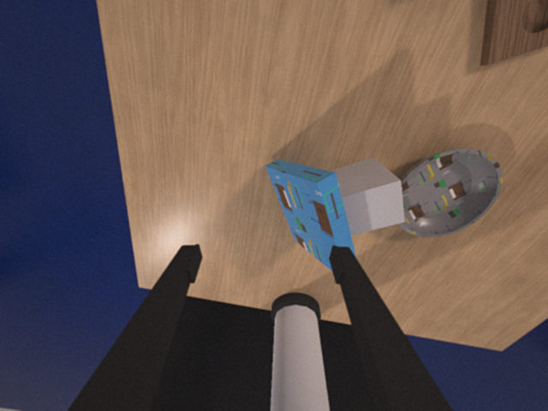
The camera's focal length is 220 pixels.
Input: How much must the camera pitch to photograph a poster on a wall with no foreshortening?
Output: 61°
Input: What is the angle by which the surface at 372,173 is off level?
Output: 90°
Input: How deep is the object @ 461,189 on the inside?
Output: 2 centimetres
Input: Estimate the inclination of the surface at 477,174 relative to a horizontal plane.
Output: 38°
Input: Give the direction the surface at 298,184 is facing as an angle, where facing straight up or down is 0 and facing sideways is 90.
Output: 60°
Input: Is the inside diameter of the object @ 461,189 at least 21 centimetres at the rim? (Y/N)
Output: N
